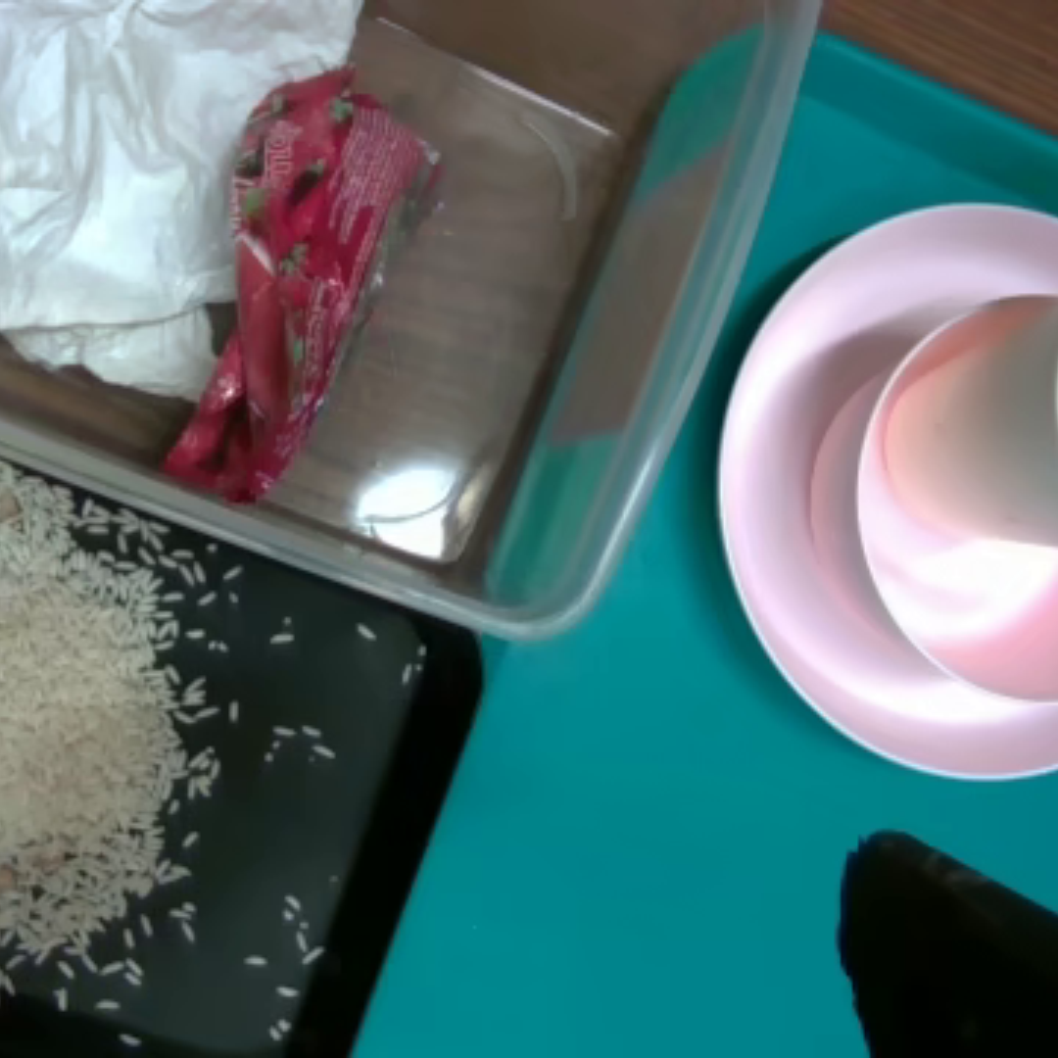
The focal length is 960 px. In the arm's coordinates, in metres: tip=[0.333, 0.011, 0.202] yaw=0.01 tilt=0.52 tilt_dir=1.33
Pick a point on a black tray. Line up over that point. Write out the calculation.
Black tray: pixel (312, 827)
Spot straight below the gripper: (296, 667)
Offset right in the image: about 0.005 m
Offset up in the image: about -0.050 m
Image right, in the arm's axes = (cos(yaw), sin(yaw)) = (cos(0.01), sin(0.01)) = (1.000, 0.010)
Image up, in the arm's axes = (-sin(yaw), cos(yaw)) = (-0.010, 1.000)
Move = offset right * image right + offset up * image up = 0.005 * (1.000, 0.010) + (-0.050) * (-0.010, 1.000) = (0.005, -0.050) m
Target = tip + move = (0.333, 0.011) + (0.005, -0.050) = (0.338, -0.039) m
Distance to move = sqrt(0.005^2 + (-0.050)^2) = 0.050 m
Lined up already (within 0.02 m)? 0.050 >= 0.02, so no
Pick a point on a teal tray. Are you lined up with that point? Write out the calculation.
Teal tray: pixel (665, 806)
Spot straight below the gripper: (296, 667)
Offset right in the image: about 0.122 m
Offset up in the image: about -0.047 m
Image right, in the arm's axes = (cos(yaw), sin(yaw)) = (cos(0.01), sin(0.01)) = (1.000, 0.010)
Image up, in the arm's axes = (-sin(yaw), cos(yaw)) = (-0.010, 1.000)
Move = offset right * image right + offset up * image up = 0.122 * (1.000, 0.010) + (-0.047) * (-0.010, 1.000) = (0.122, -0.046) m
Target = tip + move = (0.333, 0.011) + (0.122, -0.046) = (0.455, -0.035) m
Distance to move = sqrt(0.122^2 + (-0.046)^2) = 0.130 m
Lined up (within 0.02 m)? 0.130 >= 0.02, so no
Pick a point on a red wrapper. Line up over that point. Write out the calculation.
Red wrapper: pixel (333, 174)
Spot straight below the gripper: (296, 667)
Offset right in the image: about 0.007 m
Offset up in the image: about 0.138 m
Image right, in the arm's axes = (cos(yaw), sin(yaw)) = (cos(0.01), sin(0.01)) = (1.000, 0.010)
Image up, in the arm's axes = (-sin(yaw), cos(yaw)) = (-0.010, 1.000)
Move = offset right * image right + offset up * image up = 0.007 * (1.000, 0.010) + 0.138 * (-0.010, 1.000) = (0.006, 0.138) m
Target = tip + move = (0.333, 0.011) + (0.006, 0.138) = (0.339, 0.149) m
Distance to move = sqrt(0.006^2 + 0.138^2) = 0.138 m
Lined up already (within 0.02 m)? 0.138 >= 0.02, so no
